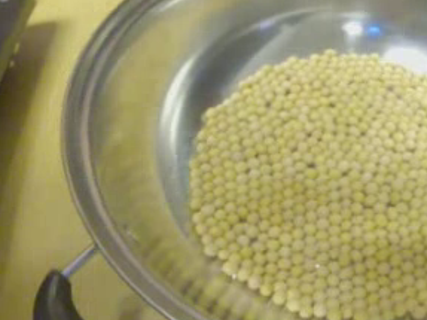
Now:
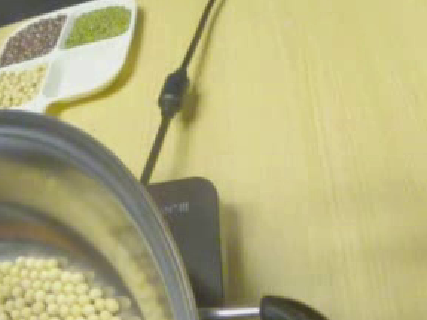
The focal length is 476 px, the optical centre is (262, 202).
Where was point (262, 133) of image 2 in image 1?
out of view
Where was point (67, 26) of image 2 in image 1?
out of view
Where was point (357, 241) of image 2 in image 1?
hidden
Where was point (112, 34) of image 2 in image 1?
out of view
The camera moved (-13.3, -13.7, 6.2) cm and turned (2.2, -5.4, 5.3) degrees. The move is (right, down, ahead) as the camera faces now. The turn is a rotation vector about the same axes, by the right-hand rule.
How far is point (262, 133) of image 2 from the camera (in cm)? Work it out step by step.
Match in image 1: out of view, so can't triangulate
Depth ≈ 32.9 cm
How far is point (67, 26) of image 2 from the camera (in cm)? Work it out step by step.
Match in image 1: out of view, so can't triangulate
Depth ≈ 41.4 cm
